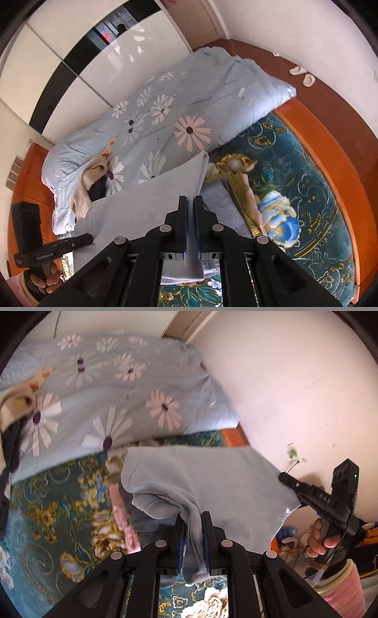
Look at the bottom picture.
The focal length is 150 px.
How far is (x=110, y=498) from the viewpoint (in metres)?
0.340

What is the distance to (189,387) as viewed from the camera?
23.49 inches

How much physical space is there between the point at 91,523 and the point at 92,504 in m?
0.049

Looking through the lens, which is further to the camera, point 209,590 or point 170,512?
point 209,590

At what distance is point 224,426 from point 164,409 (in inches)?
12.61

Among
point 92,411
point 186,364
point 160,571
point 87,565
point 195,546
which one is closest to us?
point 160,571

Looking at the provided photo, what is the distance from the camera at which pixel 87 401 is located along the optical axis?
324 millimetres

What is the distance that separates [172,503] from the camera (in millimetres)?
112

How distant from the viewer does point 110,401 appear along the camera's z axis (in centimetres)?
36.8

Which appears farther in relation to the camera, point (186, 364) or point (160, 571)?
point (186, 364)

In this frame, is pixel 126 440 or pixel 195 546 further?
pixel 126 440

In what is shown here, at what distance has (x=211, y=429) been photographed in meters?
0.616

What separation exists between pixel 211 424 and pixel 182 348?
0.783m

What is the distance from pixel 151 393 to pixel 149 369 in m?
0.190

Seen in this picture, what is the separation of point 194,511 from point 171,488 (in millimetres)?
25

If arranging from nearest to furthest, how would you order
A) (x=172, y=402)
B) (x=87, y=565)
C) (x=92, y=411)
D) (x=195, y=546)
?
(x=195, y=546)
(x=87, y=565)
(x=92, y=411)
(x=172, y=402)

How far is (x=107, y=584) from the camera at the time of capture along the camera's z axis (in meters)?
0.042

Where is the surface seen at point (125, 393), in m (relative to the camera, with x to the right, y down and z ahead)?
(-0.215, -0.267, 0.404)

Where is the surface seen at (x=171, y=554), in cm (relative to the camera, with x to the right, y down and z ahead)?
(-1.0, 4.6, 7.1)

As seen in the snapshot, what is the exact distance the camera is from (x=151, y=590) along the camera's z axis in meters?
0.043

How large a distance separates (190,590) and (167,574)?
42.8 centimetres

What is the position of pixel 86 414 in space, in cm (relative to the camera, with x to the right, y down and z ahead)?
(-30.1, -16.7, 32.1)

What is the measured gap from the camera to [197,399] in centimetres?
57.5
